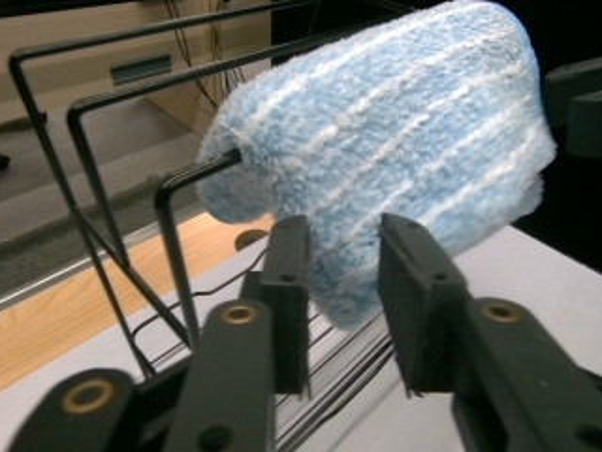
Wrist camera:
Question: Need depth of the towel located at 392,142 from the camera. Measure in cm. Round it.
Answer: It's about 13 centimetres away.

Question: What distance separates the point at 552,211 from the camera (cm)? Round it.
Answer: It's 118 centimetres away.

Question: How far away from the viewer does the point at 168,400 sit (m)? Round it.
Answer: Depth: 0.07 metres.

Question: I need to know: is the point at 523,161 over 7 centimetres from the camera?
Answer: yes

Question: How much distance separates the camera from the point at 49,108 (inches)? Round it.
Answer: It's roughly 48 inches from the lens.

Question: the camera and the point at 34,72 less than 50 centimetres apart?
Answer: no

